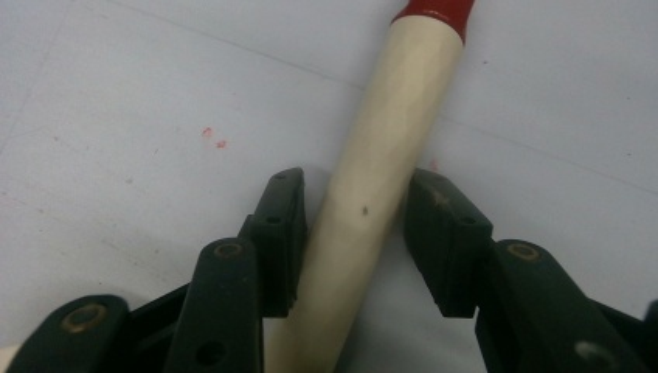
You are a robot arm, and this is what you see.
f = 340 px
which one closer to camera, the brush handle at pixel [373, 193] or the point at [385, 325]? the brush handle at pixel [373, 193]
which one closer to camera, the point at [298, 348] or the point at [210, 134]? the point at [298, 348]
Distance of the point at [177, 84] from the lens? 12.0cm
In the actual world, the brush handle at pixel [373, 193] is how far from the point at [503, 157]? 6.4cm
